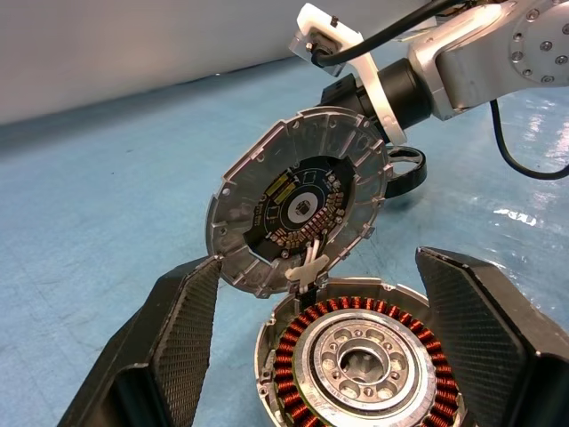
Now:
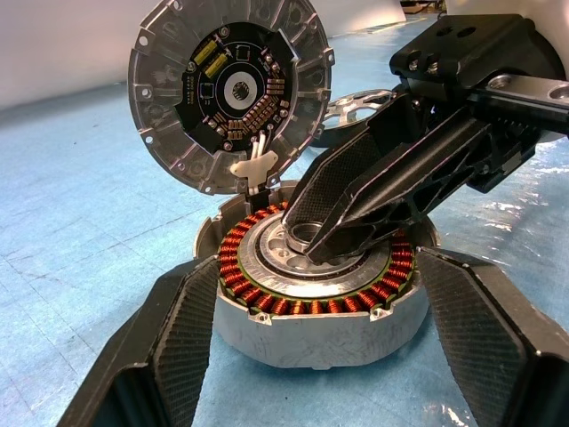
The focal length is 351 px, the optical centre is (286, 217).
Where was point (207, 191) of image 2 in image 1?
[263, 296]
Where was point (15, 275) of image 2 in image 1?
[74, 344]
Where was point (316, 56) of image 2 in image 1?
[375, 172]
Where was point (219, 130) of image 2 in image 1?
[278, 241]
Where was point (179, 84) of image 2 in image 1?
[250, 215]
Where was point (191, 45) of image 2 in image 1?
[266, 184]
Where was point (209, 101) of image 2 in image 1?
[273, 221]
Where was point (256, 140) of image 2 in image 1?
[310, 244]
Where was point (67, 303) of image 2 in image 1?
hidden
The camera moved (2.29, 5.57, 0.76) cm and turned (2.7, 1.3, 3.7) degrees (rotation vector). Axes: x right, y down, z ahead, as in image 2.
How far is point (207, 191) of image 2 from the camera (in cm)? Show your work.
In image 1: (263, 296)
Lens distortion: small
With the camera's turn undone = (263, 296) rotated by (-2.7, -1.3, -3.7) degrees = (260, 315)
Parallax in y = 315 - 191 = 124 px
Pixels from centre = 315 - 217 = 98 px
Depth = (focal length · move down - pixels from centre · move ahead) / parallax = (351 · 5.57 - 98 · 0.76) / 124 = (1955.07 - 74.48) / 124 = 1880.59 / 124 = 15.2 cm
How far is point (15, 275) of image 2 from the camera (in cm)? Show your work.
In image 1: (74, 344)
Lens distortion: too large to triangulate
Estimated depth ≈ 17.4 cm
